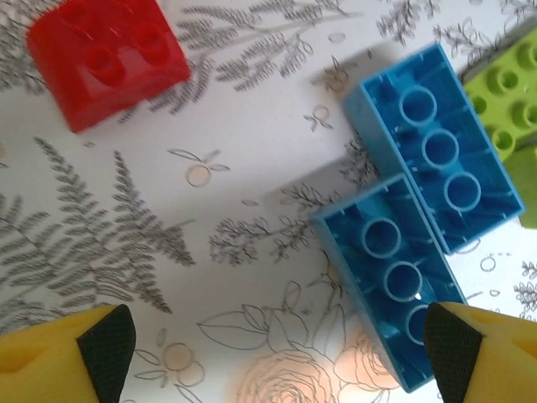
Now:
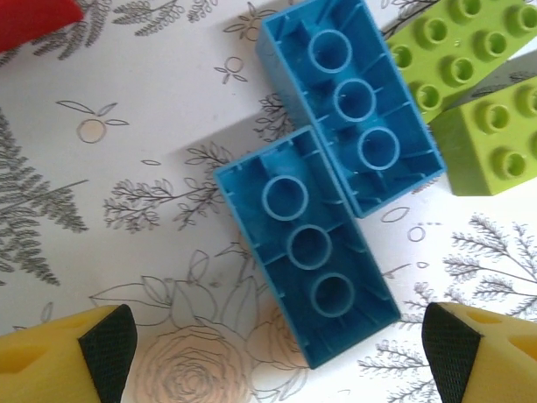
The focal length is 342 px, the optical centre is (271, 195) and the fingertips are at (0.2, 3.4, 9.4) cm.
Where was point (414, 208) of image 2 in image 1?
[485, 240]
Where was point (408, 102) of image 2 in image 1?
[489, 149]
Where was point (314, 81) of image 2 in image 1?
[398, 130]
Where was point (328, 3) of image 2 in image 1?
[414, 62]
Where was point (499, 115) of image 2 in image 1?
out of view
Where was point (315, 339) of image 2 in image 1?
[406, 365]
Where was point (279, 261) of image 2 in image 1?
[371, 293]
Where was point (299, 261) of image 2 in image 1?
[393, 294]
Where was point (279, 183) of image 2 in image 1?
[375, 225]
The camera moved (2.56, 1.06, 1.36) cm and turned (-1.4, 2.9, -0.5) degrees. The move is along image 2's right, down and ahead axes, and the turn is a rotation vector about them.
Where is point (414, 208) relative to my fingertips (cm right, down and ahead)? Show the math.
Match in image 1: (485, 240)
Lens distortion: small
Without the rotation = (485, 240) rotated by (1.4, -2.9, 0.5) degrees = (461, 232)
Disparity in x = 461 − 414 = 47 px
Pixels from centre = 461 − 271 = 190 px
Depth = (focal length × move right − pixels from centre × move ahead) / disparity = (342 × 2.56 − 190 × 1.36) / 47 = (875.52 − 258.4) / 47 = 617.12 / 47 = 13.1 cm
Right of the camera = (x − centre x) × depth / focal length = (414 − 271) × 13.1 / 342 = 5.5 cm
Down from the camera = (y − centre y) × depth / focal length = (208 − 195) × 13.1 / 342 = 0.5 cm
Offset = (right, down, depth) − fingertips = (5.5, 0.5, 13.1) − (0.2, 3.4, 9.4) = (5.3, -2.9, 3.7) cm
Between the fingers? no
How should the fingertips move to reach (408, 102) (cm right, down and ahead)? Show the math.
Match in image 1: (489, 149)
Lens distortion: small
Without the rotation = (489, 149) rotated by (1.4, -2.9, 0.5) degrees = (467, 144)
Disparity in x = 467 − 408 = 59 px
Pixels from centre = 467 − 271 = 196 px
Depth = (focal length × move right − pixels from centre × move ahead) / disparity = (342 × 2.56 − 196 × 1.36) / 59 = (875.52 − 266.56) / 59 = 608.96 / 59 = 10.3 cm
Right of the camera = (x − centre x) × depth / focal length = (408 − 271) × 10.3 / 342 = 4.1 cm
Down from the camera = (y − centre y) × depth / focal length = (102 − 195) × 10.3 / 342 = -2.8 cm
Offset = (right, down, depth) − fingertips = (4.1, -2.8, 10.3) − (0.2, 3.4, 9.4) = (3.9, -6.2, 0.9) cm
Between the fingers? no
